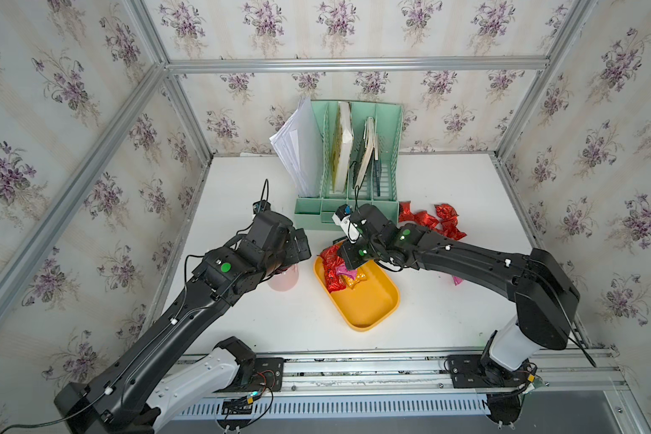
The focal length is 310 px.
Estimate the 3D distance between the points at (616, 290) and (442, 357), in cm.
46.8
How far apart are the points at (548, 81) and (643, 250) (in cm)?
57.0
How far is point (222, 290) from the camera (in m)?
0.454
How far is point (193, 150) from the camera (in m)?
1.184
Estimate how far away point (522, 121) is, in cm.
114.1
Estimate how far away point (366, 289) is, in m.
0.878
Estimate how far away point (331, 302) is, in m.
0.806
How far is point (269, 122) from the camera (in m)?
1.159
